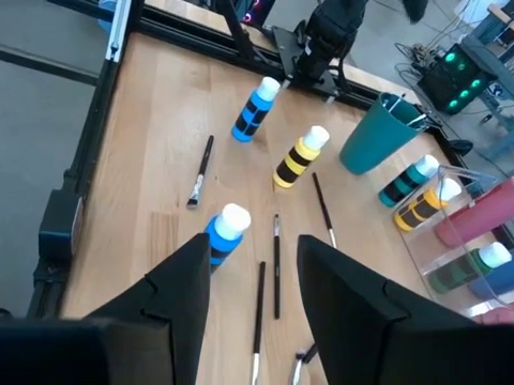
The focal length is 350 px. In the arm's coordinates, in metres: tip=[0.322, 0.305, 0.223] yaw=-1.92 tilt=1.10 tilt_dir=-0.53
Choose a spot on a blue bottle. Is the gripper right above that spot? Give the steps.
Blue bottle: at (261, 101)
Spot straight below the gripper: below the picture
Offset right in the picture ≈ 0.100 m
Offset up in the picture ≈ 0.346 m
Picture right, in the arm's axes = (cos(yaw), sin(yaw)) = (cos(-1.92), sin(-1.92)) = (-0.342, -0.940)
Picture up, in the arm's axes = (-sin(yaw), cos(yaw)) = (0.940, -0.342)
Move = offset right · picture right + offset up · picture up = 0.100 · (-0.342, -0.940) + 0.346 · (0.940, -0.342) = (0.291, -0.212) m
New position = tip + move = (0.322, 0.305) + (0.291, -0.212) = (0.613, 0.093) m
Length of the move = √(0.291² + (-0.212)²) = 0.360 m
Lined up (within 0.02 m)? 0.360 ≥ 0.02, so no
